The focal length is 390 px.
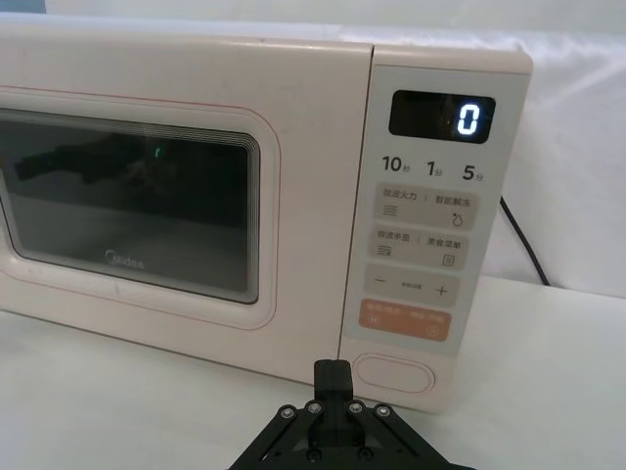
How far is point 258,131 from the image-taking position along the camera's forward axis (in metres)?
0.234

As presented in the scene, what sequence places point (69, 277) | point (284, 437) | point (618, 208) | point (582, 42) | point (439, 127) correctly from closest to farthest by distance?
point (284, 437), point (439, 127), point (69, 277), point (582, 42), point (618, 208)

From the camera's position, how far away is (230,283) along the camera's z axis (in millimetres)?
288

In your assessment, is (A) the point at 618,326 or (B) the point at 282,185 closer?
(B) the point at 282,185

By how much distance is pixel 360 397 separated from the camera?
0.290 metres

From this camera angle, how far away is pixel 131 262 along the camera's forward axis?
306 millimetres

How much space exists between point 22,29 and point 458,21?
19.82 inches

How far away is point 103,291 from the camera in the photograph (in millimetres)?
316

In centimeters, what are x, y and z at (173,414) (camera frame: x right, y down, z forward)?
(-10.2, 13.0, 28.0)

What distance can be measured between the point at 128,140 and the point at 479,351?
0.357 meters

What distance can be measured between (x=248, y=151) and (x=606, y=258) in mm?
474

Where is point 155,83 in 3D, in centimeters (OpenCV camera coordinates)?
(-9.7, -9.5, 23.7)

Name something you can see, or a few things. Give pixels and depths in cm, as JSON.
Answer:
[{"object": "orange key", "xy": [404, 321], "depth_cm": 25.6}]

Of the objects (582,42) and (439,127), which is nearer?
(439,127)

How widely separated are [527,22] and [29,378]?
2.223ft

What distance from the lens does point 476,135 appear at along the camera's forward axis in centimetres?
20.4

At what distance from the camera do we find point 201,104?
0.235 meters

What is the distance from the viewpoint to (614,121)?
0.416 m
